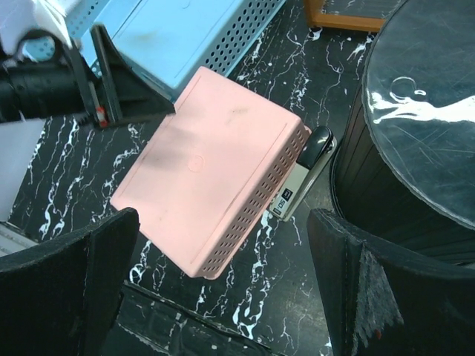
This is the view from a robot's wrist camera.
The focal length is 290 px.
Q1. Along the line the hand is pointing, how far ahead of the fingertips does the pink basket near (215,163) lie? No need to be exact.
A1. About 20 centimeters.

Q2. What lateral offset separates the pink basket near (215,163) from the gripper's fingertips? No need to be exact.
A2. Left by 2 centimeters.

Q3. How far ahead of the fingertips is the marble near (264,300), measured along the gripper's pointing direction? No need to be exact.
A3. About 6 centimeters.

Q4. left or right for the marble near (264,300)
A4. Right.

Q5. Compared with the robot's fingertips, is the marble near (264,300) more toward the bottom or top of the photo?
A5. Bottom.

